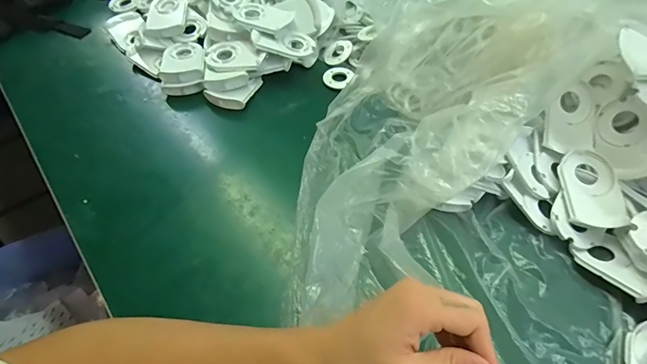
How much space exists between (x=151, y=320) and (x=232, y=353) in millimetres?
77

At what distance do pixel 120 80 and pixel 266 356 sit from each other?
18.17 inches

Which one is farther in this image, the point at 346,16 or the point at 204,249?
the point at 346,16

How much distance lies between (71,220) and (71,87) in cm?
22.4

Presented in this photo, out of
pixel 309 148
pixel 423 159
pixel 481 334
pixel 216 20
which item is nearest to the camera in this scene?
pixel 481 334

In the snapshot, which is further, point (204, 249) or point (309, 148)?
point (309, 148)

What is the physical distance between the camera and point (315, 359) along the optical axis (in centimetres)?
26.3

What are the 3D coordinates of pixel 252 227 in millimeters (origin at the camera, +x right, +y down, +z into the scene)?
(-75, 48, 421)

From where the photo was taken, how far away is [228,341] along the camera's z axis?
11.51 inches

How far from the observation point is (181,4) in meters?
0.61

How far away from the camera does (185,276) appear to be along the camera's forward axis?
0.39 metres

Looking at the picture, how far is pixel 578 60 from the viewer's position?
418mm

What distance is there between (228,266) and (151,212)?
0.11m

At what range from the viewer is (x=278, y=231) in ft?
1.38

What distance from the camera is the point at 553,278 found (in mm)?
390

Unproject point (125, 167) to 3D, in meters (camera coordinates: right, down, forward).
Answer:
(-0.228, -0.017, 0.463)

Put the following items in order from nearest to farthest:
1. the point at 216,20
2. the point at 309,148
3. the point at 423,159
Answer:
1. the point at 423,159
2. the point at 309,148
3. the point at 216,20

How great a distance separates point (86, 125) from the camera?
1.658 feet

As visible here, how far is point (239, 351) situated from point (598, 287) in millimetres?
331

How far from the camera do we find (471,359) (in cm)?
25.2

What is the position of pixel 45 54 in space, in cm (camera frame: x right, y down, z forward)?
(-41.0, -18.8, 59.2)

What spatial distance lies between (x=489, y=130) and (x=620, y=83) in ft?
0.51
